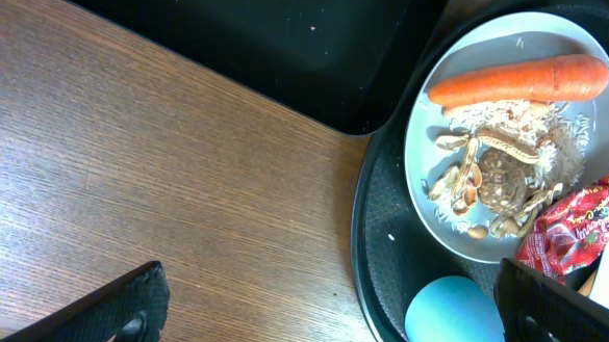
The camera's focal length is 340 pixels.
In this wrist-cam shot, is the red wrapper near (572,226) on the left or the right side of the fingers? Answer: right
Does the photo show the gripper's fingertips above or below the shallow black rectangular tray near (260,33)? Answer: below
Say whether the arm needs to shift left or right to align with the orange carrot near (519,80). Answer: right
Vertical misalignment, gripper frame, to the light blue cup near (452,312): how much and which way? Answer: 0.141 metres down
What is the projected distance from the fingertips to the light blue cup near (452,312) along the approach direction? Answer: 0.105 metres
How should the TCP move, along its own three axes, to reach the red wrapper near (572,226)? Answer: 0.181 metres right, 0.085 metres down, 0.136 metres forward
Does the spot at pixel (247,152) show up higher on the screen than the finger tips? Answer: yes
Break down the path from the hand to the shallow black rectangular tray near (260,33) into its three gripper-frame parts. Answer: 0.046 metres left, 0.050 metres up, 0.157 metres forward
